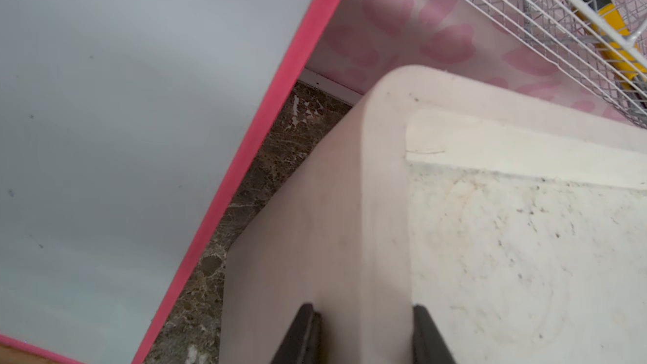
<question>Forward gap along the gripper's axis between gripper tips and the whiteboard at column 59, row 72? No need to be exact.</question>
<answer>Roughly 3 centimeters ahead of the tips.</answer>
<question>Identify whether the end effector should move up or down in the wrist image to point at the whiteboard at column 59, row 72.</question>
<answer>That's a move up.</answer>
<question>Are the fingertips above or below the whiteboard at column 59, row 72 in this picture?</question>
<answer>In the picture, the fingertips are below the whiteboard at column 59, row 72.</answer>
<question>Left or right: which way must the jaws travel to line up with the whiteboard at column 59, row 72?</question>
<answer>Left, no doubt.</answer>
